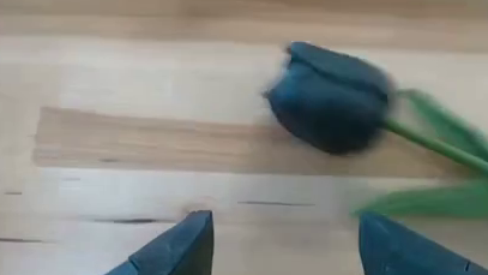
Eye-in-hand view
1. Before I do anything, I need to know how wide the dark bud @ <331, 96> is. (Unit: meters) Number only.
0.043
